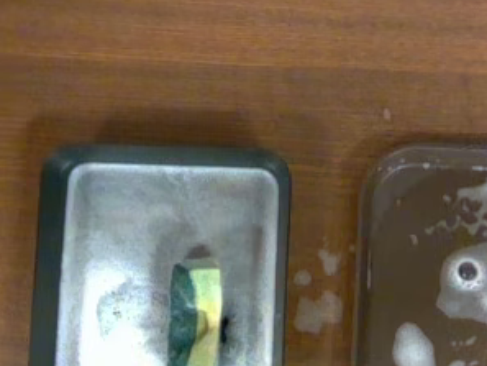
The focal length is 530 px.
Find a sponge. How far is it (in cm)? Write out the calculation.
Position in the image: (194, 335)
Endpoints: (169, 323), (220, 325)
Size in pixels = √((220 - 169)² + (325 - 323)²) = 51 px
Real size ≈ 3.7 cm
Depth = focal length · real size / size in pixels = 530 · 3.7 / 51 = 38.5 cm
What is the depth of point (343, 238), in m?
0.43
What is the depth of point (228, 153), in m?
0.41
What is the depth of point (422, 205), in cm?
42.2
